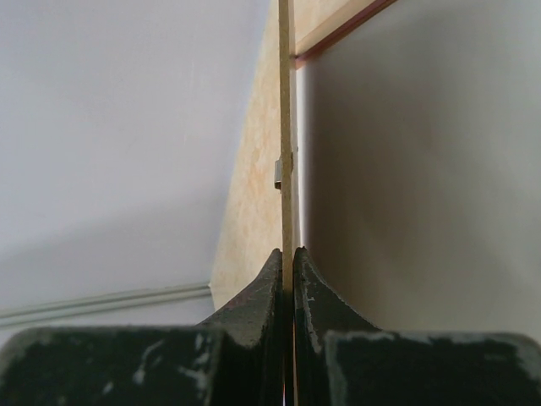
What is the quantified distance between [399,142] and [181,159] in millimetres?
485

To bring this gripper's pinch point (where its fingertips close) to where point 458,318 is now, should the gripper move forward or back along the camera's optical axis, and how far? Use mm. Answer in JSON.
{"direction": "forward", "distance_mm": 72}

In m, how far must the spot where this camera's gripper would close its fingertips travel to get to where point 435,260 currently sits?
0.137

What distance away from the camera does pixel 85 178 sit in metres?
0.652

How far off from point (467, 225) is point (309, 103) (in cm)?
23.6

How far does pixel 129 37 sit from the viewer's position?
0.514 meters

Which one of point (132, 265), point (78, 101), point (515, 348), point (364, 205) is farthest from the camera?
point (132, 265)

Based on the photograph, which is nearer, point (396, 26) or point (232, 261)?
point (396, 26)

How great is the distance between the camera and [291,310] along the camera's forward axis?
10.1 centimetres

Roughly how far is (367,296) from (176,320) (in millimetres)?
700

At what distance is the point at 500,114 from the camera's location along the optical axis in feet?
0.626

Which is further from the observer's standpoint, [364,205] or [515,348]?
[364,205]

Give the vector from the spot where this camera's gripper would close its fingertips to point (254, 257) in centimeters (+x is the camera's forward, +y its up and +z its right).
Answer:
(44.4, -6.6, -3.3)

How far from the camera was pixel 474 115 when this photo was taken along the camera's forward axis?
20.5cm

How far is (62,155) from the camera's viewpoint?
0.609 metres

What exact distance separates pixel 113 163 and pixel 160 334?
0.668 m

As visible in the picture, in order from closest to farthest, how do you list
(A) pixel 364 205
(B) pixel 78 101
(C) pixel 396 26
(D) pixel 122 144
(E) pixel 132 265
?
(C) pixel 396 26 → (A) pixel 364 205 → (B) pixel 78 101 → (D) pixel 122 144 → (E) pixel 132 265

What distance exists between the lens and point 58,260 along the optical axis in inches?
30.28

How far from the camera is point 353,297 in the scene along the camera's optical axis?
332 mm

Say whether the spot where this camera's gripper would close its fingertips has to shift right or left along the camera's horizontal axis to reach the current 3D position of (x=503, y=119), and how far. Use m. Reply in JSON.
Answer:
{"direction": "right", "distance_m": 0.118}

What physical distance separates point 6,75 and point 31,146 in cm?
11.4

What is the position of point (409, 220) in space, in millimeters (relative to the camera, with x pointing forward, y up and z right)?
(260, -13, 102)

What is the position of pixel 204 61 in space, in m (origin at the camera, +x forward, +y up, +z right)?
(0.563, 0.214, -0.099)

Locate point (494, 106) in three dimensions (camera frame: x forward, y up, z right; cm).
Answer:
(19.4, 5.4, 12.5)

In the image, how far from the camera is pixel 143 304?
90.5cm

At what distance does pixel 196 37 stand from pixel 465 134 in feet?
1.439

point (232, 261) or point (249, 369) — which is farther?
point (232, 261)
